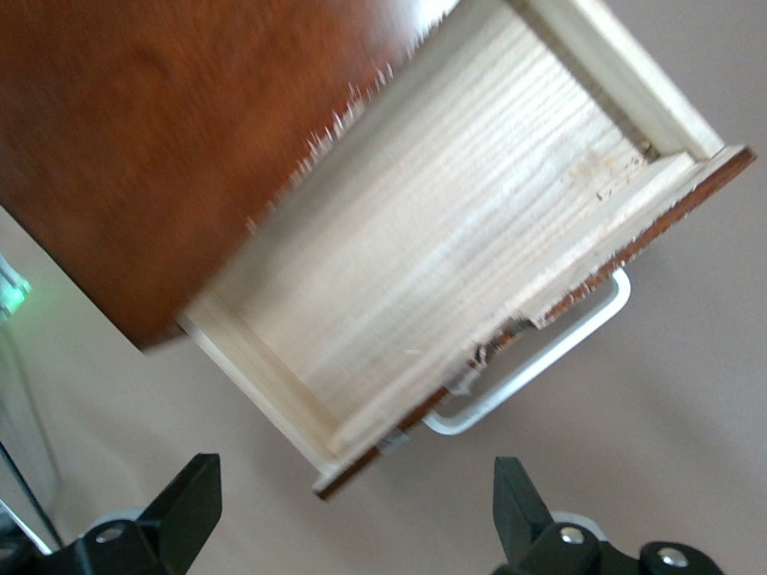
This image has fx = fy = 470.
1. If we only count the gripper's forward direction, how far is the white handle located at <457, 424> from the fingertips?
~15.9 cm
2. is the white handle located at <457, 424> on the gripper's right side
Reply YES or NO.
YES
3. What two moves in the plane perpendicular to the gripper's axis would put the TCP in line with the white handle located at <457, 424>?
right by 5.9 cm / down by 4.5 cm
